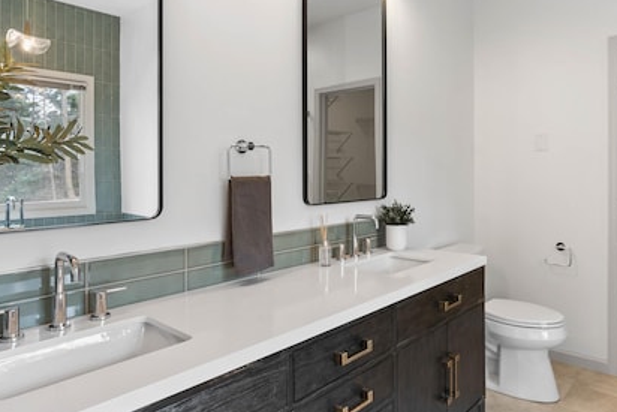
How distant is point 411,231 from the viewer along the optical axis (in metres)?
2.67

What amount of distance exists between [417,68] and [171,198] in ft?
5.71

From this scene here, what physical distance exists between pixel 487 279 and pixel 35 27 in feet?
9.89

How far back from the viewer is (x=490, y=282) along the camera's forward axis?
10.8 ft

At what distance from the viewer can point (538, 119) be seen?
9.72ft

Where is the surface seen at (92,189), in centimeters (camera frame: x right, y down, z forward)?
(-63, -5, 144)

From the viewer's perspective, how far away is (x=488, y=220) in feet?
10.7

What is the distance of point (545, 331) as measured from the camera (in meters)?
2.45

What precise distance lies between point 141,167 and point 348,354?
875 millimetres

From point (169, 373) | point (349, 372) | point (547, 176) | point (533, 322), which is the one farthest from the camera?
point (547, 176)

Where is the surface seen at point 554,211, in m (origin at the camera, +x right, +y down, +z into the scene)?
(1.63, 0.04, 2.95)

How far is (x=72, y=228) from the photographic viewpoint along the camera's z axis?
1.41 m

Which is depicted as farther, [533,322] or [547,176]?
[547,176]

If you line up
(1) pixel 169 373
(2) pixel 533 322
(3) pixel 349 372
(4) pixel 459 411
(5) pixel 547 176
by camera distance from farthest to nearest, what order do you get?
(5) pixel 547 176 → (2) pixel 533 322 → (4) pixel 459 411 → (3) pixel 349 372 → (1) pixel 169 373

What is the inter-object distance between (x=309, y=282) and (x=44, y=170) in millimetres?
930

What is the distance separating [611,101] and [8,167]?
9.88 feet

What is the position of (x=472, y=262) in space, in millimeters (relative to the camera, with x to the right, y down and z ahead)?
(761, 259, 2109)

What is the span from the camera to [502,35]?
3.08 metres

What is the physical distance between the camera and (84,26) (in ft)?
4.60

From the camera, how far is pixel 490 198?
10.6 ft

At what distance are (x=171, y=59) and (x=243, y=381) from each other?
1064 mm

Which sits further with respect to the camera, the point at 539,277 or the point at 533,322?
the point at 539,277

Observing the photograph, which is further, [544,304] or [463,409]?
[544,304]
